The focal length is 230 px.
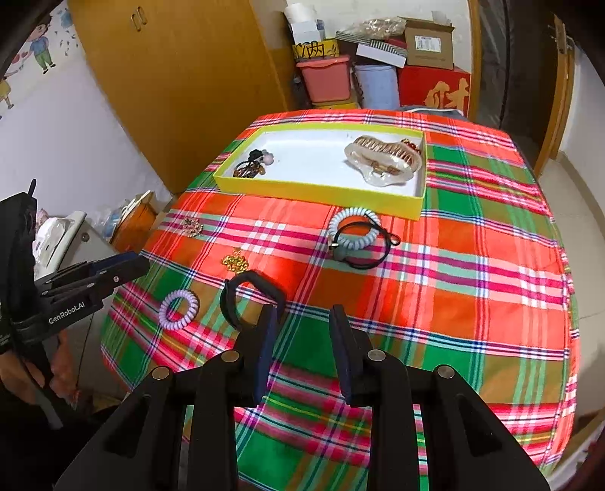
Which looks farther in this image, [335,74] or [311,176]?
[335,74]

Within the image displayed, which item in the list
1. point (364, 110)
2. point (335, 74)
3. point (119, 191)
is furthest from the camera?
point (119, 191)

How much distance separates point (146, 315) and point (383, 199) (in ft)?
1.01

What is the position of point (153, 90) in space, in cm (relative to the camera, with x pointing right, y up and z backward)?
(-60.8, 67.0, -63.4)

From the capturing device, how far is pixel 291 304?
207mm

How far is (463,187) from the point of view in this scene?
23.7cm

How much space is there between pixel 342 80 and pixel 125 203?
1143mm

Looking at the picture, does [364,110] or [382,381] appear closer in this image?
[382,381]

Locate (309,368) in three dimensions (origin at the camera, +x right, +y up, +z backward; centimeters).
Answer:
(0.7, -9.3, -17.1)

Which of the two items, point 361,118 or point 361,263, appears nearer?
point 361,263

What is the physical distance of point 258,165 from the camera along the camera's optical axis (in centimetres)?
33.1

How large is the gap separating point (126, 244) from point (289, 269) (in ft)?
2.57

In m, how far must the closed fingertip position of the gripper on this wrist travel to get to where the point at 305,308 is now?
0.07

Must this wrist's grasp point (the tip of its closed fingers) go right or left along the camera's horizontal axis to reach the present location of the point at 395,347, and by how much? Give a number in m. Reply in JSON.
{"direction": "right", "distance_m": 0.074}

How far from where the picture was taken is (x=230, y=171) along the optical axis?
336 millimetres

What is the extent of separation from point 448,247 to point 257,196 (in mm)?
242

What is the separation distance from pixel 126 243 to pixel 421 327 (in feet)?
3.02

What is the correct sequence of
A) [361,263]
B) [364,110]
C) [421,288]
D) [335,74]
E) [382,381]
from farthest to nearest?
[335,74], [364,110], [361,263], [421,288], [382,381]

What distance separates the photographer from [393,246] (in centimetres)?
21.6

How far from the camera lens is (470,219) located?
8.20 inches

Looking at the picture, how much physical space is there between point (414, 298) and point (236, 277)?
0.17 m

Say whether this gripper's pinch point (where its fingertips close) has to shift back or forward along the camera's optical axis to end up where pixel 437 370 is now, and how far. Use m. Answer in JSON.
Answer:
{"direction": "back", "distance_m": 0.063}

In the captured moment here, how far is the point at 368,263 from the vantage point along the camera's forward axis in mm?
211

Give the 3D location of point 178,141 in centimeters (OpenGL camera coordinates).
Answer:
(-56.5, 51.3, -87.3)

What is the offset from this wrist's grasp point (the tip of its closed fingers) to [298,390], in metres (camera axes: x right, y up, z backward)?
(-0.003, -0.072, -0.033)

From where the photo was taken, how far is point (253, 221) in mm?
281

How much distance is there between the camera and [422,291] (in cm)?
18.3
